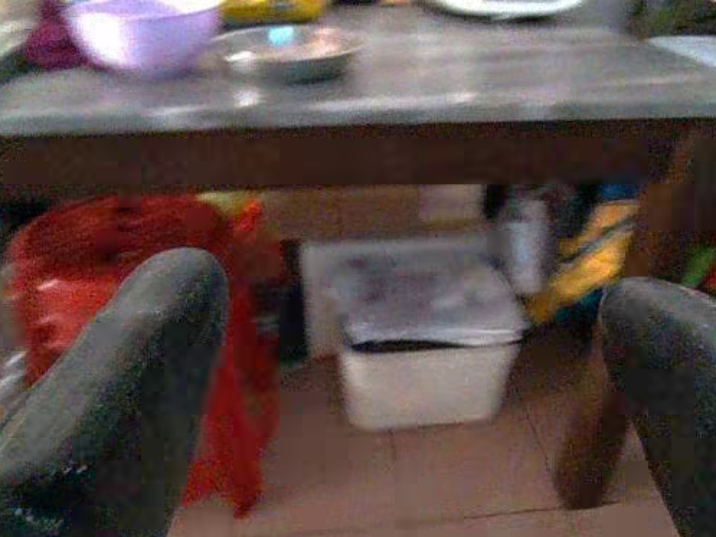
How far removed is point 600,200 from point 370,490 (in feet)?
2.106

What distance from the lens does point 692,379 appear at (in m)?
0.075

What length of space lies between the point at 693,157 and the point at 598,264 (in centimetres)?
40.1

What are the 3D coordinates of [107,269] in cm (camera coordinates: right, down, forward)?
(-33.3, 0.2, 78.3)

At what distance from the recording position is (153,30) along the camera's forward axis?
0.532 metres

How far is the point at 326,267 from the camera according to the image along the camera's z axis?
44.62 inches

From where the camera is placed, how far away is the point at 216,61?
2.026ft

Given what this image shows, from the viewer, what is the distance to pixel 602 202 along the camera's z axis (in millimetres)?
992

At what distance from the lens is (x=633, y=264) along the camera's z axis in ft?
2.305

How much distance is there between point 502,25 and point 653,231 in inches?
15.14

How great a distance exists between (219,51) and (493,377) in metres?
0.714

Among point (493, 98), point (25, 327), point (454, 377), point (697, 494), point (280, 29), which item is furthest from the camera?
point (454, 377)

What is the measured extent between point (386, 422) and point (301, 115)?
0.725 metres

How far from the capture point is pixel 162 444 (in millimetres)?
75

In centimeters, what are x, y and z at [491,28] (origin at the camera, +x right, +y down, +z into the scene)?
(19.2, -34.5, 82.0)

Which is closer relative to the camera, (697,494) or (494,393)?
(697,494)

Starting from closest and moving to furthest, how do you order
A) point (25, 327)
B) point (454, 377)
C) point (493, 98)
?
point (493, 98)
point (25, 327)
point (454, 377)

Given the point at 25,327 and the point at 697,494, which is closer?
the point at 697,494

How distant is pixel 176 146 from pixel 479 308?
635 millimetres

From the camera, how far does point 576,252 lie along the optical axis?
1002 millimetres

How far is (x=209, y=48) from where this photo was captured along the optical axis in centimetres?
60.0

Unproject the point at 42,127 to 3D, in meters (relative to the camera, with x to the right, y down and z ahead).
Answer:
(-0.268, -0.120, 0.497)

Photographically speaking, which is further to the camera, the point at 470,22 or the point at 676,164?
the point at 470,22
